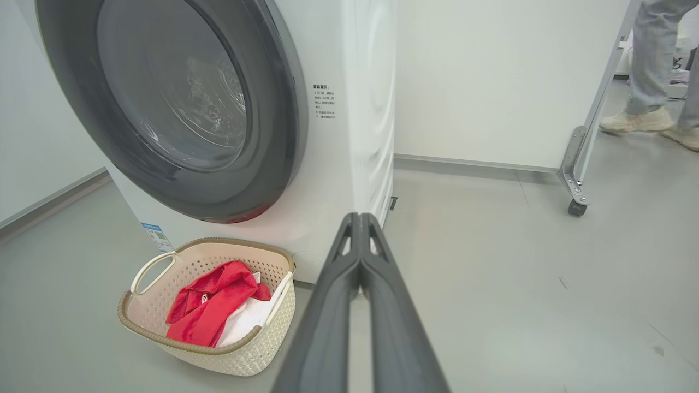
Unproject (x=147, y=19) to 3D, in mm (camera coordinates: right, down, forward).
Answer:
(-307, -306, 399)

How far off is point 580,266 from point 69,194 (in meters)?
1.789

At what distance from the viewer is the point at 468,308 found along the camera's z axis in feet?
1.930

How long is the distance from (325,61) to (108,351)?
714 mm

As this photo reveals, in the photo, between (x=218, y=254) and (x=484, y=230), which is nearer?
(x=218, y=254)

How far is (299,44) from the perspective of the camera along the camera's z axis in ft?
1.116

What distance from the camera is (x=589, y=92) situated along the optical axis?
75.4 cm

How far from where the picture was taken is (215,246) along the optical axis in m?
0.598

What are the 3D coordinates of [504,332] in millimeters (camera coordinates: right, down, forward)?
(317, 231, 535)

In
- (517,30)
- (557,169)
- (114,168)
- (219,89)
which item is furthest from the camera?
(557,169)

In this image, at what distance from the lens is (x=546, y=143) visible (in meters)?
0.869

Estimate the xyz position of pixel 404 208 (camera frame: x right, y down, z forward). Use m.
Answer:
(0.196, -0.033, 0.920)

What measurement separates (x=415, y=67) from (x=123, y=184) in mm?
879

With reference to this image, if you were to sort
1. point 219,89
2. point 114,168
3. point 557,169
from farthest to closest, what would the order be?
point 557,169 → point 114,168 → point 219,89

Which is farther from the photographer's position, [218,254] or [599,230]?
[599,230]

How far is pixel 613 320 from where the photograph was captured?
1.723 ft

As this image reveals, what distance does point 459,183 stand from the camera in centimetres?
102.6

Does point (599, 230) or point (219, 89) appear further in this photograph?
point (599, 230)

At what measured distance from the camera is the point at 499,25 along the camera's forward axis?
733 millimetres

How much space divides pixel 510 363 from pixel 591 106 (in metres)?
0.793

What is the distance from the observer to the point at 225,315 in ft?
1.712

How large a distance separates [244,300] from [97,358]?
1.096 feet

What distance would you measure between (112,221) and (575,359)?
1.413 meters
